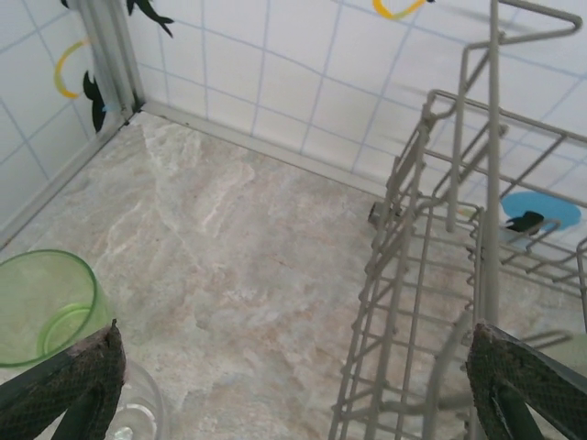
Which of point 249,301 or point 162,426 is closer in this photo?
point 162,426

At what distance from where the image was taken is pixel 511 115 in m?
0.33

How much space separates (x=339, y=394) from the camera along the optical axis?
0.32m

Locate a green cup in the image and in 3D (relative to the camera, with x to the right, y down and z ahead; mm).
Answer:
(40, 308), at (-219, 75, 309)

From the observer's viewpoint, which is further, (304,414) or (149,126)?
(149,126)

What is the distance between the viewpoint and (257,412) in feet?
1.00

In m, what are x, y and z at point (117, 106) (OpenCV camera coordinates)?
(-0.247, -0.162, 0.504)

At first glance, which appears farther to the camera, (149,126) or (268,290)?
(149,126)

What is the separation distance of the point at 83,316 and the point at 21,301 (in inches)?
2.23

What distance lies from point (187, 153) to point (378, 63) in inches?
9.83

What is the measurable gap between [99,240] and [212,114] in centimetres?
23.2

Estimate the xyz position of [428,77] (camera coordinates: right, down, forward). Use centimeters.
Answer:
(13.8, -14.6, 36.1)

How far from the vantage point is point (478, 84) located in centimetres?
35.0

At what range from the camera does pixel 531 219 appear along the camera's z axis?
451mm

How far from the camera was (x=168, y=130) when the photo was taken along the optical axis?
0.47 metres

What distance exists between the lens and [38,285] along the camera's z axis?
28.9 cm

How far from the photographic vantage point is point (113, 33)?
1.393ft

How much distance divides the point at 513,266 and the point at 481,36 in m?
0.26
